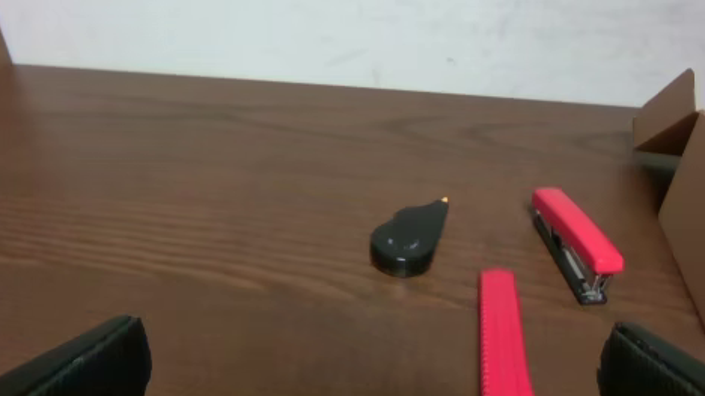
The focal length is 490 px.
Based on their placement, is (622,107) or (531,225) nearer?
(531,225)

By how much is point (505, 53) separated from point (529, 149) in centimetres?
13.9

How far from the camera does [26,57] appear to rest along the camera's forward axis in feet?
2.143

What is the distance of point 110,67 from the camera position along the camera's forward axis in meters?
0.643

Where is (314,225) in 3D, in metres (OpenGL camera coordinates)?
(-0.030, -0.021, -0.388)

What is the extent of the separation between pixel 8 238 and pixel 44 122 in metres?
0.200

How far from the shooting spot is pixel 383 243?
0.343 meters

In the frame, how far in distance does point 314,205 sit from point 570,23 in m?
0.360

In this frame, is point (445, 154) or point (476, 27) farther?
point (476, 27)

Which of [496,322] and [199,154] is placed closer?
[496,322]

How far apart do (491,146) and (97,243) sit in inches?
14.30

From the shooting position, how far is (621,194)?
425 millimetres

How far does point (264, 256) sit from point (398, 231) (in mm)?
98

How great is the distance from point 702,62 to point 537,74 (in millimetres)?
183

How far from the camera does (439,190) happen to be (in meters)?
0.429

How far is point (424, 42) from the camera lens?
56.4cm

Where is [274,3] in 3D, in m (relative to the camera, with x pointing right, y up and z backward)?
(-0.090, 0.226, -0.561)

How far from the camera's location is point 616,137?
0.512 m

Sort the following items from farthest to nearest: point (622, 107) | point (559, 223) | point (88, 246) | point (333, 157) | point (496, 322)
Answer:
point (622, 107)
point (333, 157)
point (88, 246)
point (559, 223)
point (496, 322)

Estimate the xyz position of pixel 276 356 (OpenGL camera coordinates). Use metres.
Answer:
(-0.044, -0.091, -0.290)

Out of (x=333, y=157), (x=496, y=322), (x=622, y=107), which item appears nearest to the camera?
(x=496, y=322)

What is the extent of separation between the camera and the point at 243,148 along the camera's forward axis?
484mm

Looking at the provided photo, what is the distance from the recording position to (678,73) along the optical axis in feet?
1.773
